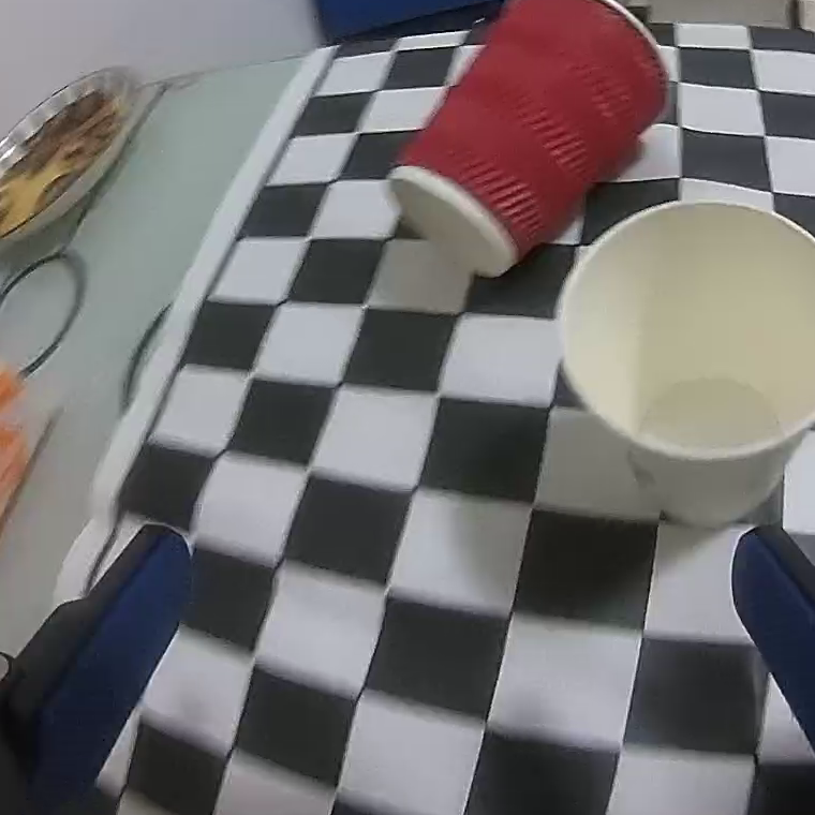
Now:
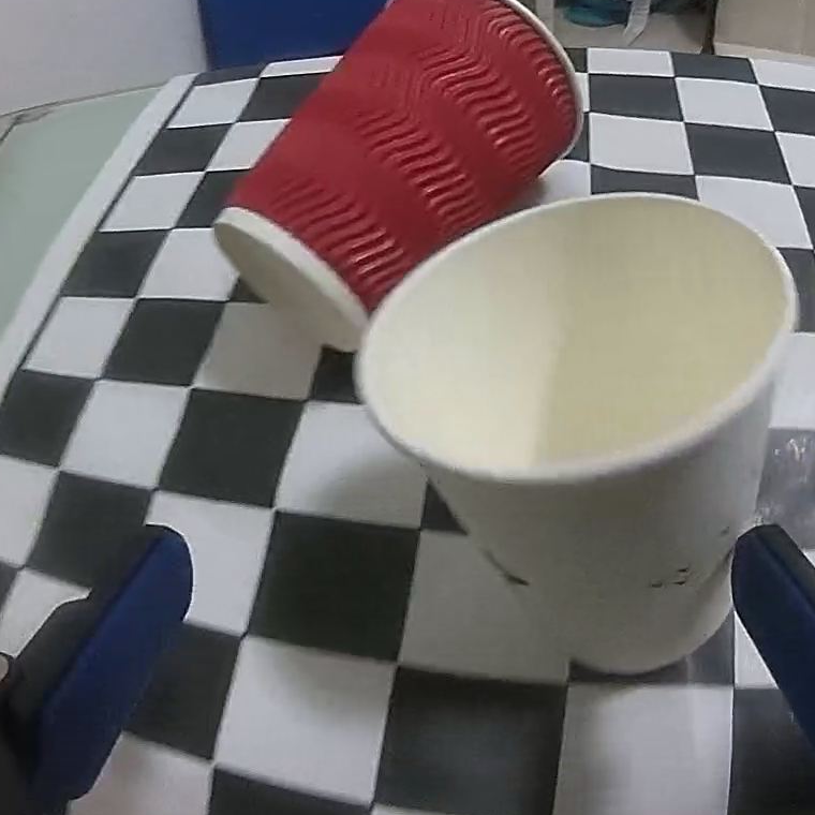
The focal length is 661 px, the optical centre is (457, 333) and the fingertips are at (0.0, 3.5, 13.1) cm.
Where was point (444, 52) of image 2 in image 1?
[561, 45]
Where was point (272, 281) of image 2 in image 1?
[435, 222]
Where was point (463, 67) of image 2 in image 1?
[577, 57]
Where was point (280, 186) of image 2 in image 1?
[443, 149]
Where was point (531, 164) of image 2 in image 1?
[633, 130]
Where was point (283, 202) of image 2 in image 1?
[447, 162]
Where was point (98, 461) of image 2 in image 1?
[286, 366]
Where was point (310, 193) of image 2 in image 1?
[467, 155]
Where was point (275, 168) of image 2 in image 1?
[437, 136]
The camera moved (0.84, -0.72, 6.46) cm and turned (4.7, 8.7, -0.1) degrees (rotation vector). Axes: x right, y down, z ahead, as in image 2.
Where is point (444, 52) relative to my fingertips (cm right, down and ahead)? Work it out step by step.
Match in image 1: (561, 45)
Lens distortion: too large to triangulate
Depth by eye ≈ 20.0 cm
Right of the camera ≈ -0.4 cm
Down from the camera ≈ -9.1 cm
From the fingertips = (right, down, depth) - fingertips = (-0.4, -9.1, 20.0) - (0.0, 3.5, 13.1) = (-0.4, -12.6, 6.9) cm
Between the fingers? no
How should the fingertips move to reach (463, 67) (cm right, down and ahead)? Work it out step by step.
Match in image 1: (577, 57)
Lens distortion: too large to triangulate
Depth by eye ≈ 20.0 cm
Right of the camera ≈ 0.2 cm
Down from the camera ≈ -8.6 cm
From the fingertips = (right, down, depth) - fingertips = (0.2, -8.6, 20.0) - (0.0, 3.5, 13.1) = (0.2, -12.1, 6.9) cm
Between the fingers? no
